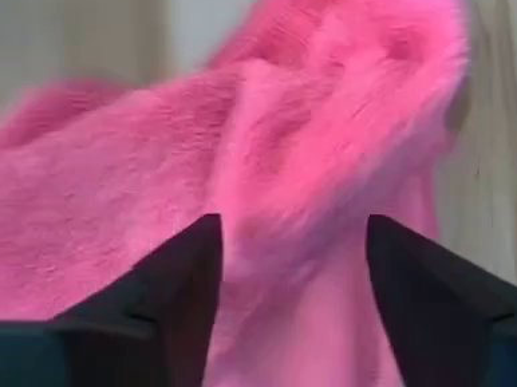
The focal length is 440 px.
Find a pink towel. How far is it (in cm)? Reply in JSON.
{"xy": [291, 139], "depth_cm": 14.2}
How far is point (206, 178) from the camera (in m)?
0.144
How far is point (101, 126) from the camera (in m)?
0.146
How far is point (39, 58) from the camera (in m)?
0.153
